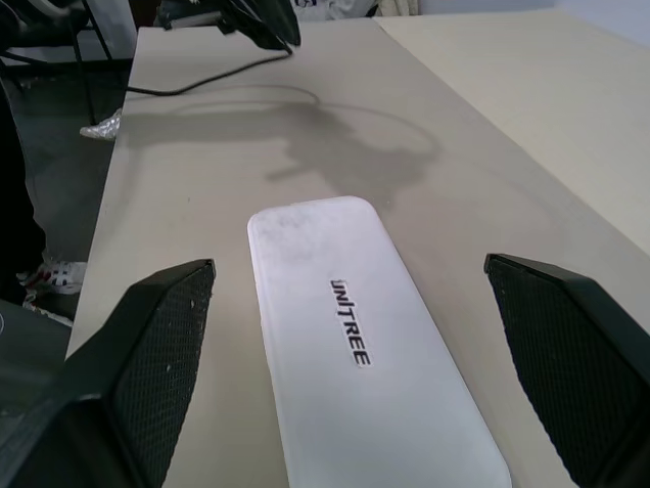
How far from the camera would you say point (564,302) is? Use cm.

The distance between the camera and point (564,302) comes out to 7.2cm.

I'd like the distance from the camera to point (421,159). Use cm.

From the viewpoint of this photo, point (421,159) is 36.7cm away.

How far off is point (621,310) from point (564,302)? Use cm.

The distance separating point (564,302) and point (621,310) is roughly 0.9cm.

Compare the depth of point (621,310) and point (200,117). Which is farther?

Ranking point (621,310) and point (200,117) by depth, the farther comes out as point (200,117).

